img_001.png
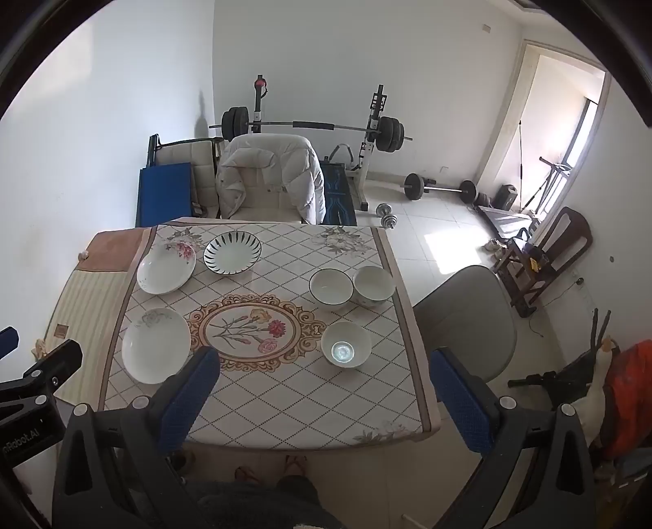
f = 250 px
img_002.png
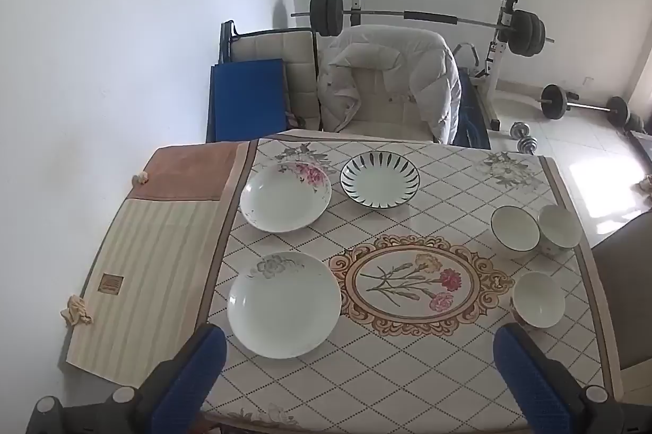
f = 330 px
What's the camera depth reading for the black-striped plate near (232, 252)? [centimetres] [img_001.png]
75.2 centimeters.

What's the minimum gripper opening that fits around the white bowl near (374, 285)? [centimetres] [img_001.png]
My estimate is 11.7 centimeters.

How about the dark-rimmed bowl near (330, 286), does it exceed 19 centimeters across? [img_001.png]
No.

